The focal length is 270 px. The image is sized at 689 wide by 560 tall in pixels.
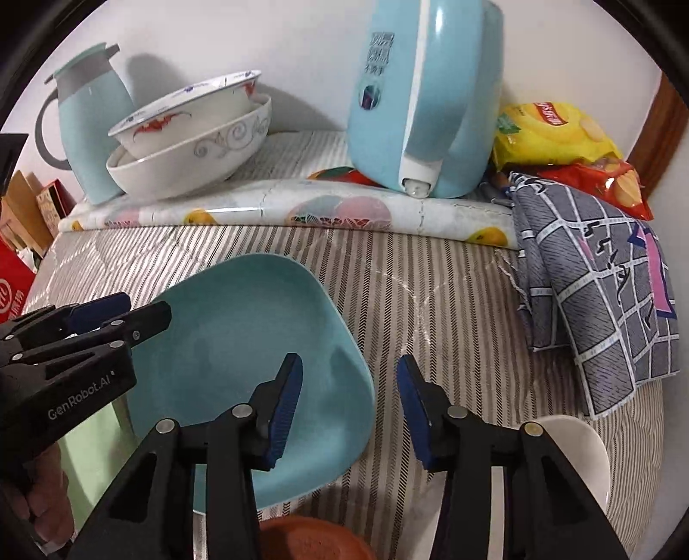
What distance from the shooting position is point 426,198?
0.191 meters

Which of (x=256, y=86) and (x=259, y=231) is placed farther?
(x=256, y=86)

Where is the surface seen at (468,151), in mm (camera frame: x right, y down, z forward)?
(97, -117, 181)

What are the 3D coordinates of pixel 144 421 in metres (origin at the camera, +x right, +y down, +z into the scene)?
(-0.127, 0.078, 0.112)

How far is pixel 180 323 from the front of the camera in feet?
0.486

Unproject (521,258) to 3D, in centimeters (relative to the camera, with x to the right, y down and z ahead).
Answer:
(13.4, -2.8, 17.5)

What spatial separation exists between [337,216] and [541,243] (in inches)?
5.91

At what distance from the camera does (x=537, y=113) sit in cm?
19.5

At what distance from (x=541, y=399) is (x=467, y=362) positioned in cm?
6.9

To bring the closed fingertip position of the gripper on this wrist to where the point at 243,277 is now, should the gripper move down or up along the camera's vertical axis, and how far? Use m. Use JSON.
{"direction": "up", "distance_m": 0.047}

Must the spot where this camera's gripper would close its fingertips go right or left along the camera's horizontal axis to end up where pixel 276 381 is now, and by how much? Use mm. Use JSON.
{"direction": "left", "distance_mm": 28}

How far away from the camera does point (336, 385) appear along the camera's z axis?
13.5 centimetres

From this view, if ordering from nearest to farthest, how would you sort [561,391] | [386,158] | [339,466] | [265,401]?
[265,401], [339,466], [561,391], [386,158]

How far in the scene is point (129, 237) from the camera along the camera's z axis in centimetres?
20.9

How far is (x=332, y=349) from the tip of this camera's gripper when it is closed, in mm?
17

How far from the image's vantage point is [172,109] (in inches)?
5.32

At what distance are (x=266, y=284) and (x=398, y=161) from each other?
0.141 m

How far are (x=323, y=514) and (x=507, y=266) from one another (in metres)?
0.228

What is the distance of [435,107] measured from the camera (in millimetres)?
111

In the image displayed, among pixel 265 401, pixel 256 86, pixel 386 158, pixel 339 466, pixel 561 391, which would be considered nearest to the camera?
pixel 265 401

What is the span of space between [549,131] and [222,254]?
350 millimetres

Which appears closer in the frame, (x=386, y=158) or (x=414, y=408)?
(x=414, y=408)

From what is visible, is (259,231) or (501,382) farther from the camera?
(259,231)

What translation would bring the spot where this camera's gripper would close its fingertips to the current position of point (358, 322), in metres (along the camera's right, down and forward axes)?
(0.004, -0.018, 0.041)

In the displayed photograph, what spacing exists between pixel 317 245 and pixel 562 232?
0.597 feet

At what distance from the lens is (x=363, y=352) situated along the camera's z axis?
0.161 m

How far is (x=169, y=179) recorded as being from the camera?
6.87 inches
